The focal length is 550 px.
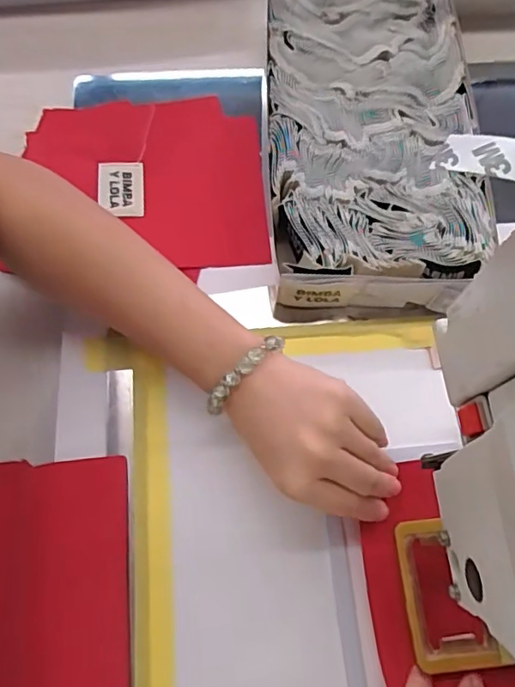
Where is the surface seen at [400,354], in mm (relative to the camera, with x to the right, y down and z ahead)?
(104, 7, 397)

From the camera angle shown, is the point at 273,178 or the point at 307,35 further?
the point at 307,35

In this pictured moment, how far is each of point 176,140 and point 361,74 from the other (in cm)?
16.1

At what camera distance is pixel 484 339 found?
0.216 metres

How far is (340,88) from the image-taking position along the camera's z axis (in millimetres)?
433

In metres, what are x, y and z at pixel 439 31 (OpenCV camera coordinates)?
(0.157, -0.270, 0.461)

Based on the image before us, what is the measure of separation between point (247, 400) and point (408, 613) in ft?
0.508

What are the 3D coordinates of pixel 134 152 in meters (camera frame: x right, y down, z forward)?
(-0.099, -0.155, 0.436)

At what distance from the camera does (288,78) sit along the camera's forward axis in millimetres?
436

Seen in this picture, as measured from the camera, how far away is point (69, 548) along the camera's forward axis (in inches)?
13.87

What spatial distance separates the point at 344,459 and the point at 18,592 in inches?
8.65

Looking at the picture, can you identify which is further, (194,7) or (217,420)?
(194,7)

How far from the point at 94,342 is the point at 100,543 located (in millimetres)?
135

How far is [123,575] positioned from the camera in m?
0.350

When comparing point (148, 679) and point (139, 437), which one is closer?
point (148, 679)

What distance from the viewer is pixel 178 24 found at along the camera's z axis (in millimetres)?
520

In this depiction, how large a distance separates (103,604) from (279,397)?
0.566 feet

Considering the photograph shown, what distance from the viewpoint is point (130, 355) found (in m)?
0.386

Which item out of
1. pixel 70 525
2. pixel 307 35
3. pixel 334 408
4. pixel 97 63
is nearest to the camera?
pixel 334 408

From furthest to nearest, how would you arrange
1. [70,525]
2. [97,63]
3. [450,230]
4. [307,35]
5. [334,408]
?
1. [97,63]
2. [307,35]
3. [450,230]
4. [70,525]
5. [334,408]

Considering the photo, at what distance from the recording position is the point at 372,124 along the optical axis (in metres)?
0.425

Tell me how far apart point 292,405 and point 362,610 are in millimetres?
139

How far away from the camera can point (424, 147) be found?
1.376 ft
